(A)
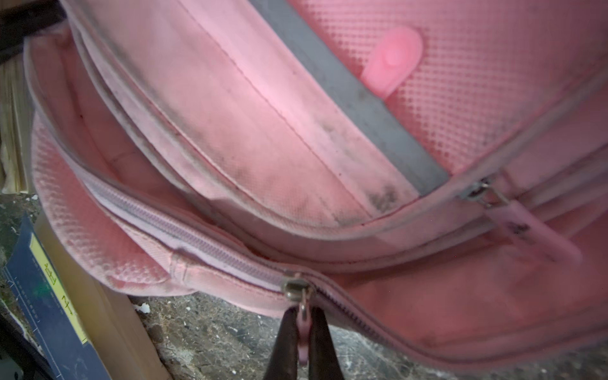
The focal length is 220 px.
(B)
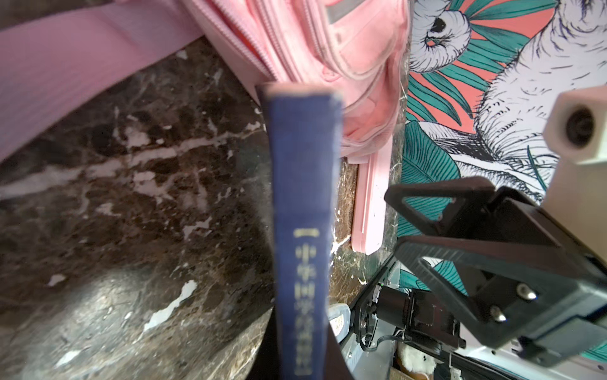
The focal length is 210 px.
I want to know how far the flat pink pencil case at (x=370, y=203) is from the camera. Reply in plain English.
The flat pink pencil case at (x=370, y=203) has a depth from the camera of 0.330 m.
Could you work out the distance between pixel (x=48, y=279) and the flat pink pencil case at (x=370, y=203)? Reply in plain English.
From pixel (x=48, y=279) to the flat pink pencil case at (x=370, y=203) it is 0.325 m.
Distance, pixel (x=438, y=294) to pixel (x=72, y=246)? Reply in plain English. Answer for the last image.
A straight line from pixel (x=438, y=294) to pixel (x=72, y=246) would be 0.201 m long.
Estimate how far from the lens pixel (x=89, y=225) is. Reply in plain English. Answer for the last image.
From the lens, pixel (x=89, y=225) is about 0.095 m away.
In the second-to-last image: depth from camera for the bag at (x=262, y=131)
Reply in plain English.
In camera coordinates, the bag at (x=262, y=131) has a depth of 0.082 m.
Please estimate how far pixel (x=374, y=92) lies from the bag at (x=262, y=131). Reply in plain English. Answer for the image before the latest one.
The estimated distance from the bag at (x=262, y=131) to pixel (x=374, y=92) is 0.041 m.
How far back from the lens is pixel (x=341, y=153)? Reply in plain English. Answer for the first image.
The depth of pixel (x=341, y=153) is 0.074 m.
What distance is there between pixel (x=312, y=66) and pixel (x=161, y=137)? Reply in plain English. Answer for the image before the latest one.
The actual distance between pixel (x=312, y=66) and pixel (x=161, y=137) is close to 0.069 m.
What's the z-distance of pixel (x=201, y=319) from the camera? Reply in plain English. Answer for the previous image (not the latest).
The camera sees pixel (x=201, y=319) at a depth of 0.165 m.
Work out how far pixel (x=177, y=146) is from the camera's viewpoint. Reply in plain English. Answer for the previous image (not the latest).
The estimated depth of pixel (x=177, y=146) from the camera is 0.087 m.
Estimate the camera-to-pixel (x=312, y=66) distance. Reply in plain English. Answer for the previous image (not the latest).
The estimated depth of pixel (x=312, y=66) from the camera is 0.071 m.
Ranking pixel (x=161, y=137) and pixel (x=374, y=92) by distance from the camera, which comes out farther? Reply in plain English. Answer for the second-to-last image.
Seen from the camera, of pixel (x=161, y=137) and pixel (x=374, y=92) the further one is pixel (x=161, y=137).
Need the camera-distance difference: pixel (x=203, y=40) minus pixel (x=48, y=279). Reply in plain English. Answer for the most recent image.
Pixel (x=203, y=40) is more remote from the camera than pixel (x=48, y=279) by 0.043 m.
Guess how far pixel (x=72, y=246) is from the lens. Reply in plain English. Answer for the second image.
Along the camera's viewing axis, pixel (x=72, y=246) is 0.091 m out.
